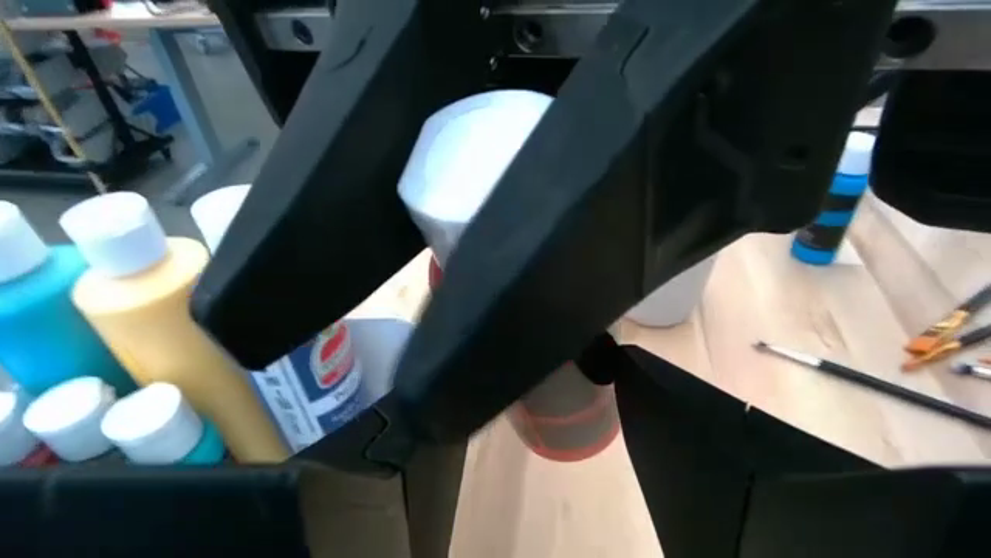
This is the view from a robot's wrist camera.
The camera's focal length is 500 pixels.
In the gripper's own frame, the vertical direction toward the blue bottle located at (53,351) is down.
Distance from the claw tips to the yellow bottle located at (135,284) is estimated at 6.8 in.
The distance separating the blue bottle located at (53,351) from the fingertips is 8.3 in.
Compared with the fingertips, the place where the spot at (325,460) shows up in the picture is lower.
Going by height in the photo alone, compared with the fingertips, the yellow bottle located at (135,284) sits higher.
